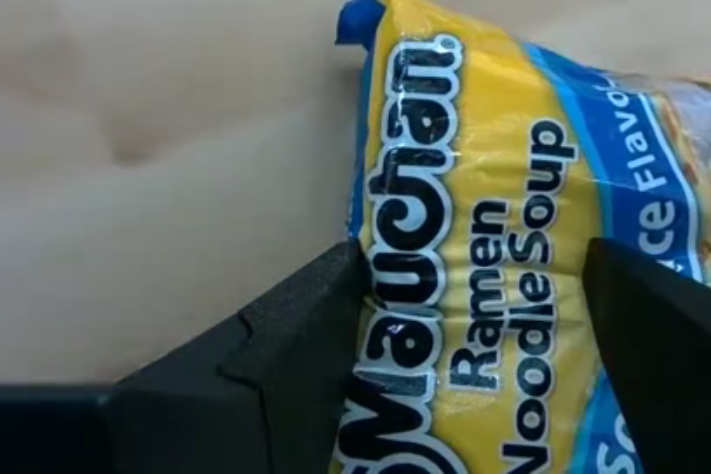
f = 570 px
required vertical TCP shift to the snack packet located at [532, 152], wrist frame: Up by 0.02 m.
the snack packet located at [532, 152] offset left or right of the gripper: Right by 0.01 m.
